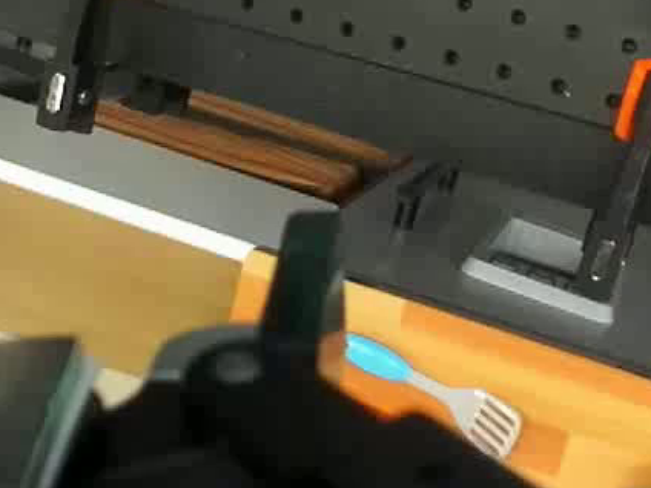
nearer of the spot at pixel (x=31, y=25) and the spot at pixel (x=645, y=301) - the spot at pixel (x=31, y=25)
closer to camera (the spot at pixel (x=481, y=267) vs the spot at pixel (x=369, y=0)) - the spot at pixel (x=369, y=0)
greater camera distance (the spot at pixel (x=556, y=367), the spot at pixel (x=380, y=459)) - the spot at pixel (x=556, y=367)
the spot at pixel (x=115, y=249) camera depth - 91.1 cm
